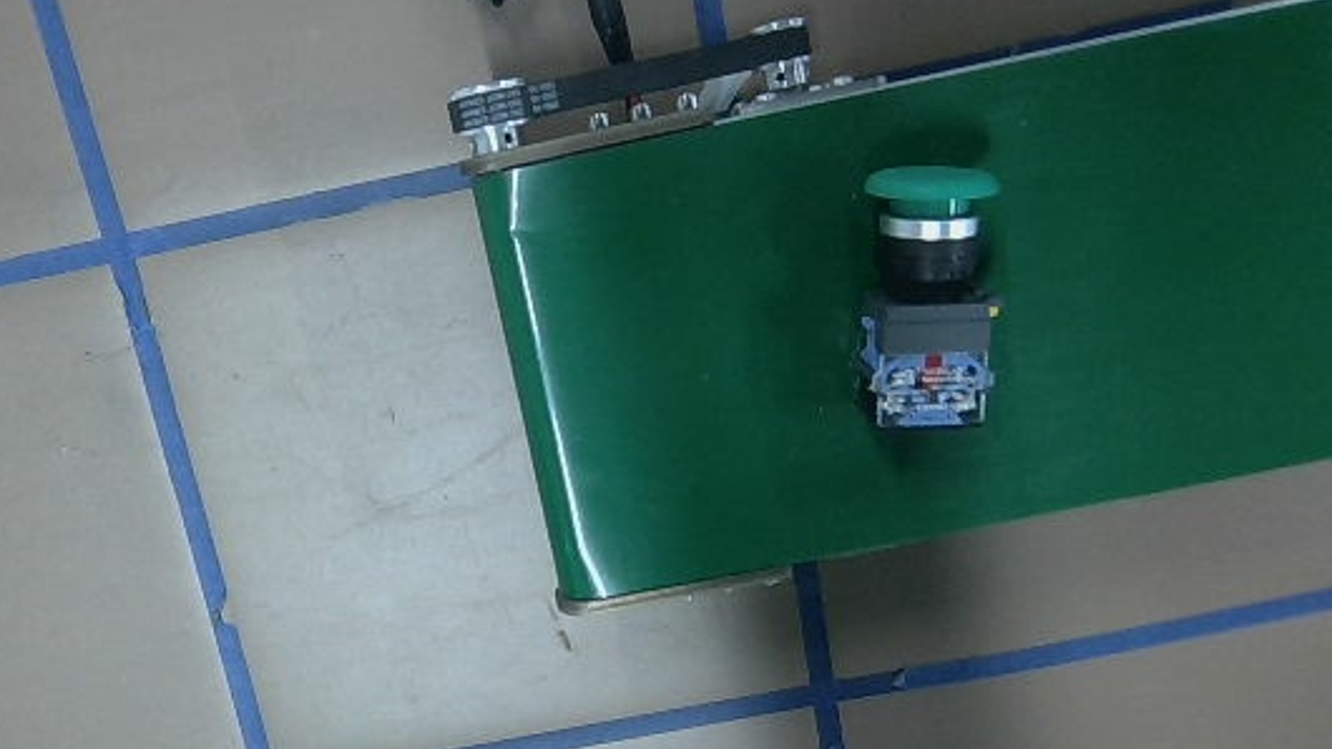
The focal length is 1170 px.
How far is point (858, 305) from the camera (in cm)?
37.9
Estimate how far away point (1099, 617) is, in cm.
47.7
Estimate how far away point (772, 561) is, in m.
0.40
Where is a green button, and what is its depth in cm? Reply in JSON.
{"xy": [921, 192], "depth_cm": 35.3}
